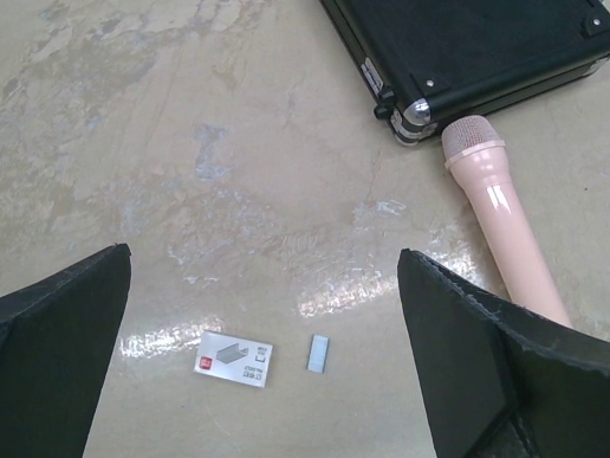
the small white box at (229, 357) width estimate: 0.03 m
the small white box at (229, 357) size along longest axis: 0.05 m
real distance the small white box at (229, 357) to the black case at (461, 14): 0.34 m
